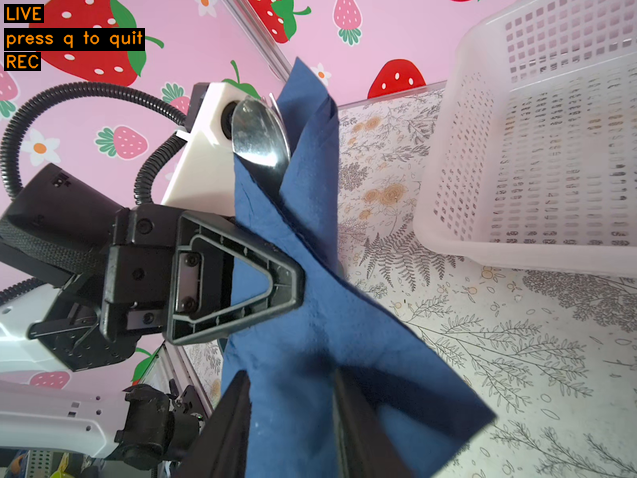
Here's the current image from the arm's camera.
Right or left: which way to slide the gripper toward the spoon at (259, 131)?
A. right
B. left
B
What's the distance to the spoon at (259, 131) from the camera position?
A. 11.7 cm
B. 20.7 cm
A
